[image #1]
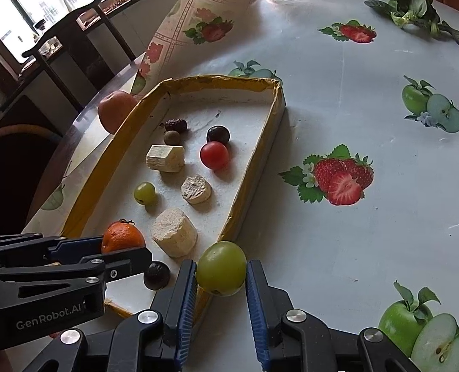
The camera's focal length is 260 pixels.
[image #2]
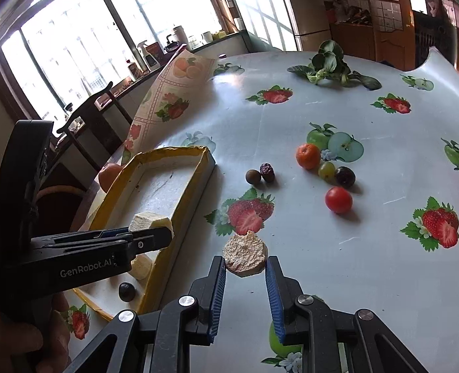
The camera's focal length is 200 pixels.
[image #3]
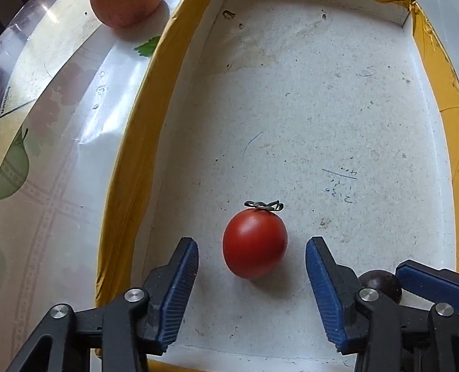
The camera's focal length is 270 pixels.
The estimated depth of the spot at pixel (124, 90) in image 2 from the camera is 43.8 in.
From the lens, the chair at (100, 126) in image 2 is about 41.4 in away.
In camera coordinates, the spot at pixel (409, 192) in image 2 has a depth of 7.2 in.
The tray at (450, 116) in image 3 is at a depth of 5.2 in.
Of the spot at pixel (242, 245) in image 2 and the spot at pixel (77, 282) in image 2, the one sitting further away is the spot at pixel (242, 245) in image 2.
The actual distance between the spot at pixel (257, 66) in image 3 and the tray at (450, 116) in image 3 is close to 5.6 in.
